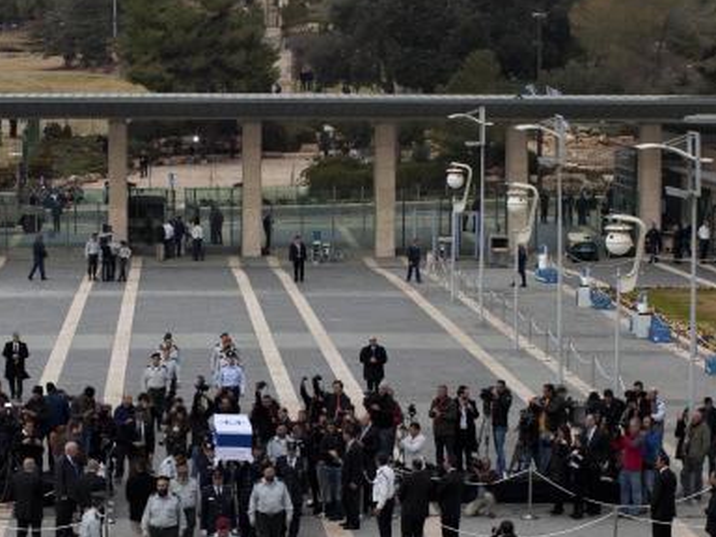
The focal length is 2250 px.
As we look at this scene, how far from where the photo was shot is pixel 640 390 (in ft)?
103

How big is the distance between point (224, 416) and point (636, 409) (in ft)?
19.2

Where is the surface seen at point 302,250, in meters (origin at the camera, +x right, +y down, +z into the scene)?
(-1.43, -0.46, 58.63)

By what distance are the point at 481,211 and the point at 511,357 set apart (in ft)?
22.8

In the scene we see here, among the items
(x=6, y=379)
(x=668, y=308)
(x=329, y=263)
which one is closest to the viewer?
(x=6, y=379)

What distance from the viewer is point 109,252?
5885 centimetres

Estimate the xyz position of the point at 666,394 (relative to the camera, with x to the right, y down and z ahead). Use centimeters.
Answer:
(534, 219, 3941)

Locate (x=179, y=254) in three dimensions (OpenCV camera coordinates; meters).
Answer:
(-5.18, -0.41, 65.31)

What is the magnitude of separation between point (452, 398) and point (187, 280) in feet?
85.8

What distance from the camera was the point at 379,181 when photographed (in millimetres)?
65706

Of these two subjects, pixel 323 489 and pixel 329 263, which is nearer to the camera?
pixel 323 489

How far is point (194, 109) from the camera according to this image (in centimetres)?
6312

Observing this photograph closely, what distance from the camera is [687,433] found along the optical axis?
30.1 metres

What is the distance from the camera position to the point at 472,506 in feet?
94.8

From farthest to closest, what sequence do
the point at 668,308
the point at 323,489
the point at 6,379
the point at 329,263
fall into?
the point at 329,263
the point at 668,308
the point at 6,379
the point at 323,489

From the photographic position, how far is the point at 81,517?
24.7m

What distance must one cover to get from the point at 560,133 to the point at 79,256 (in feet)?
72.9

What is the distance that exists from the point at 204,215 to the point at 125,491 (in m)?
46.1

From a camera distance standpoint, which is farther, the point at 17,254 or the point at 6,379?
the point at 17,254

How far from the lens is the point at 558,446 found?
28993mm

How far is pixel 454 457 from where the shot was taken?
99.4ft

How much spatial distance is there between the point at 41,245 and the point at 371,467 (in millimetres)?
29931
